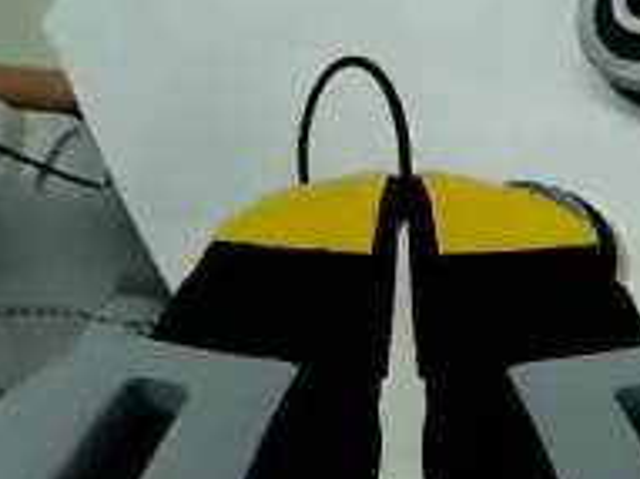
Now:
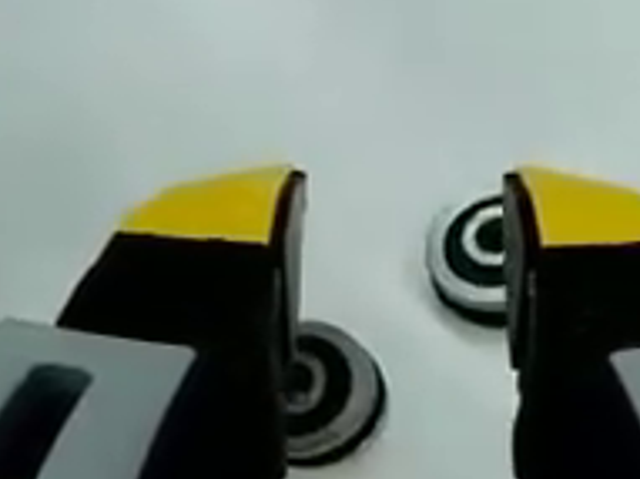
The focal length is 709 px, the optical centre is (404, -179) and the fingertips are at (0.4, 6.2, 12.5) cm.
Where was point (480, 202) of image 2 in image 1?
out of view
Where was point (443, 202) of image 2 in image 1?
out of view
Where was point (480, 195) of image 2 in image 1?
out of view
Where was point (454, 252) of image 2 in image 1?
[603, 39]
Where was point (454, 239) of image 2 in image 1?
[597, 25]
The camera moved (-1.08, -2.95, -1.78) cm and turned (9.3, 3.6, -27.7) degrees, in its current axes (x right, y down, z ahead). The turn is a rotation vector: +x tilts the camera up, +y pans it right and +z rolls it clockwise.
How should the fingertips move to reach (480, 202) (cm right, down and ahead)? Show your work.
Same point in image 1: out of view, so can't triangulate
Estimated depth ≈ 18.1 cm
Right of the camera ≈ 2.2 cm
Down from the camera ≈ 10.9 cm
Offset = (right, down, depth) - fingertips = (2.2, 10.9, 18.1) - (0.4, 6.2, 12.5) = (1.8, 4.7, 5.6) cm
Between the fingers? no
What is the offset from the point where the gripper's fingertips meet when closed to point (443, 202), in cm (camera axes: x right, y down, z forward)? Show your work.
Same point in image 1: out of view, so can't triangulate
Estimated depth ≈ 20.3 cm
Right of the camera ≈ 1.3 cm
Down from the camera ≈ 12.2 cm
Offset = (right, down, depth) - fingertips = (1.3, 12.2, 20.3) - (0.4, 6.2, 12.5) = (0.9, 6.0, 7.8) cm
Between the fingers? no
